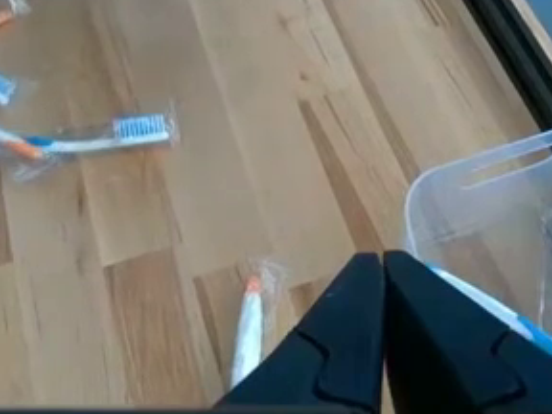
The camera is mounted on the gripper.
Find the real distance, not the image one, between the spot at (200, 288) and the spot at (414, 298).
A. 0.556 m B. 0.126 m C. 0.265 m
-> C
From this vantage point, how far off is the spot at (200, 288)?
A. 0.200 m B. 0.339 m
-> B
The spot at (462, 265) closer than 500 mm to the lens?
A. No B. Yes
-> B
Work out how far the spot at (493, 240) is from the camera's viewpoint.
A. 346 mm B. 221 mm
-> A
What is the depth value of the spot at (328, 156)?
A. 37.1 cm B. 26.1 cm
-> A
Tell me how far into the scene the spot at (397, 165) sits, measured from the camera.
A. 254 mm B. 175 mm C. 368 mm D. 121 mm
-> C
